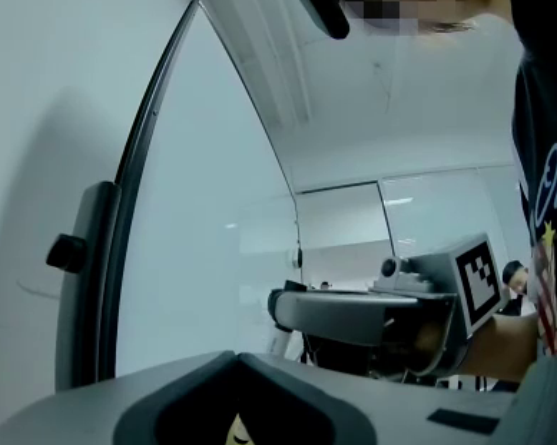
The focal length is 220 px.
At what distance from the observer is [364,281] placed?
2.259 m

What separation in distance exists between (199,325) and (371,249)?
2381 mm

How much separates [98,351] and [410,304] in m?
0.209

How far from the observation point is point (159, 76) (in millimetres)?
212

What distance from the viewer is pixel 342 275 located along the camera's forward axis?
2351 mm

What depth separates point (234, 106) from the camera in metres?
0.484

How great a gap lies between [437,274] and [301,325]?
0.120m

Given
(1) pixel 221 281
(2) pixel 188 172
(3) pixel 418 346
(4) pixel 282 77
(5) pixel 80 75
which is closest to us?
(3) pixel 418 346

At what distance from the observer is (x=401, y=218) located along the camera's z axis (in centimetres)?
224.5

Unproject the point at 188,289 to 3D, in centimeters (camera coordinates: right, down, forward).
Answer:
(-10.1, 7.6, 22.0)

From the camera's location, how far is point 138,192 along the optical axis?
16.5cm

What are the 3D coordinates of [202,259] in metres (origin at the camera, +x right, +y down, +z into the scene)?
(-0.097, 0.048, 0.263)

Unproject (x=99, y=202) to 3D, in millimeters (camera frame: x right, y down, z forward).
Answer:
(-122, -17, 118)

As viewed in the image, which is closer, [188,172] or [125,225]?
[125,225]

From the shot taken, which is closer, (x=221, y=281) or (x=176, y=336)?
(x=176, y=336)

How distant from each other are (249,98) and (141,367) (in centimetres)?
75.7

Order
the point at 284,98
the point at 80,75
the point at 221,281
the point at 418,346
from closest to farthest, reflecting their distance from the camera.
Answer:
1. the point at 418,346
2. the point at 221,281
3. the point at 80,75
4. the point at 284,98

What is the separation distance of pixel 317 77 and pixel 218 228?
2.780 metres

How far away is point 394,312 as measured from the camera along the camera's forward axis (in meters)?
0.136

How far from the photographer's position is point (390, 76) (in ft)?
7.686

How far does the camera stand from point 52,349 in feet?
0.704

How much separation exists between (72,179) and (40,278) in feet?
0.699

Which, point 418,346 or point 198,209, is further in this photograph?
point 198,209
